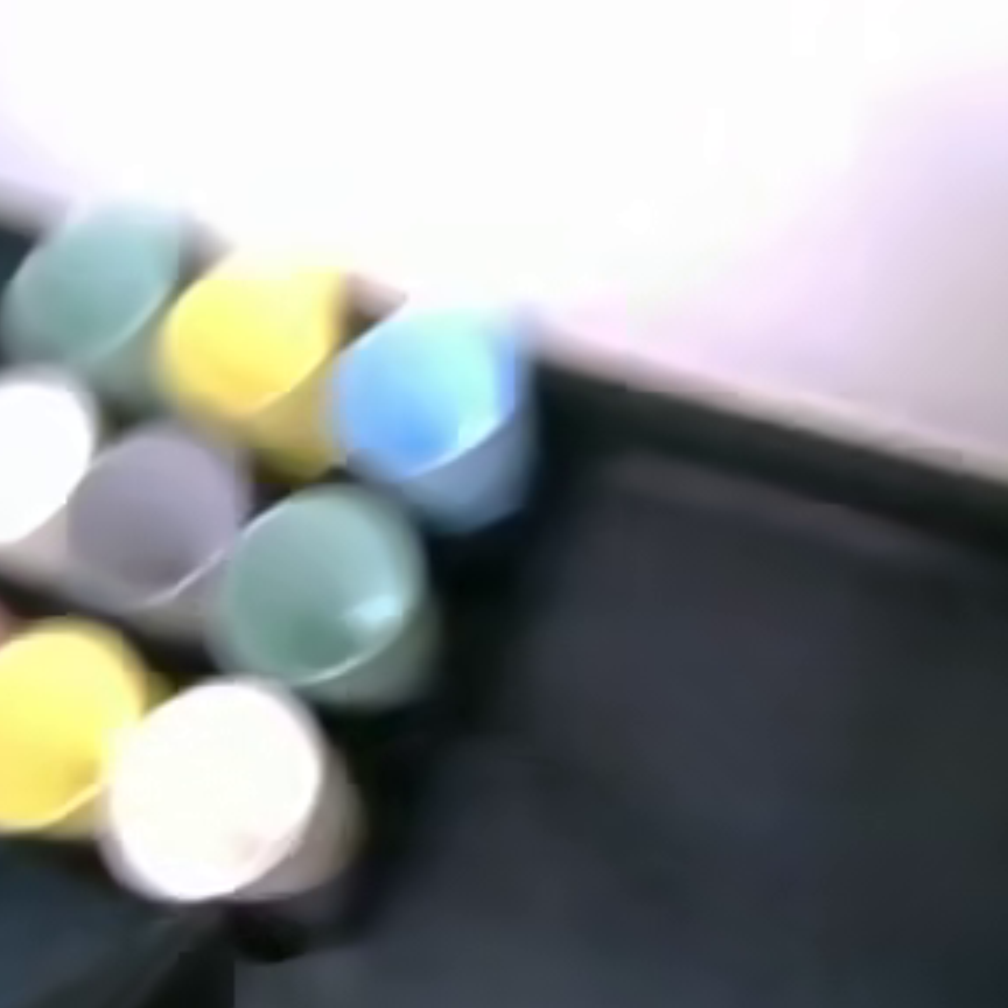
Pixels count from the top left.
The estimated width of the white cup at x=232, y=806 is 9cm.
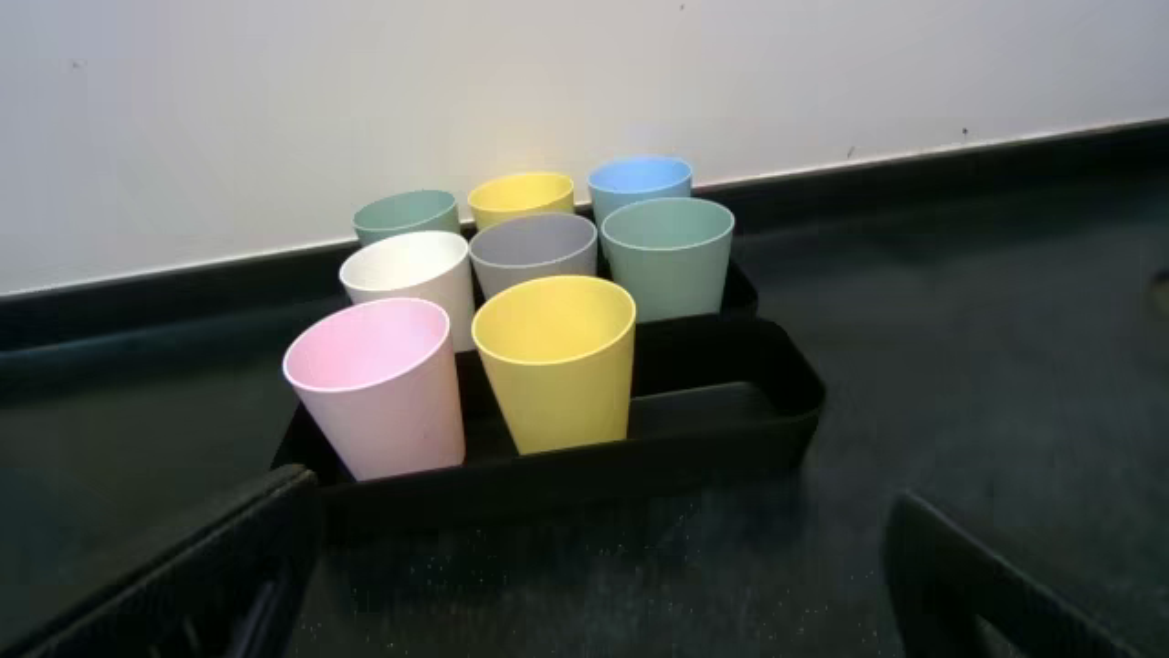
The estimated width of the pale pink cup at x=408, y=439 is 6cm.
